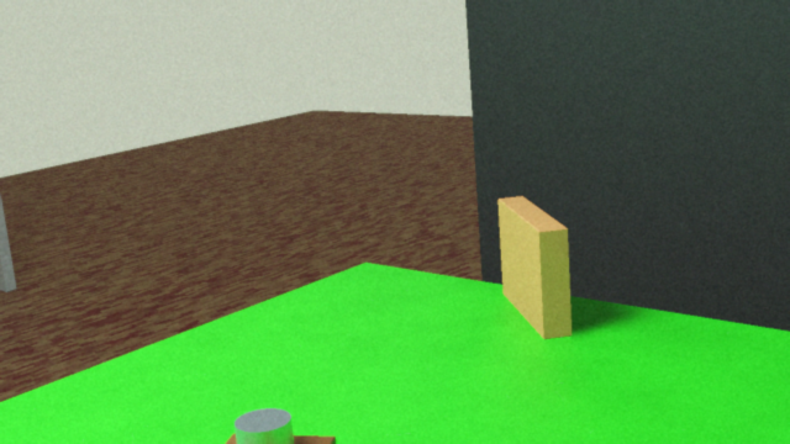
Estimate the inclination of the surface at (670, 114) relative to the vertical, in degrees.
0
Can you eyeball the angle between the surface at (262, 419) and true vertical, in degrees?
90
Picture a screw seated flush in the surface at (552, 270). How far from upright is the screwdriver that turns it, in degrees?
90
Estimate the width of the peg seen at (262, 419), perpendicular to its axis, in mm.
29
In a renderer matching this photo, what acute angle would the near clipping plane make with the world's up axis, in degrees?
14
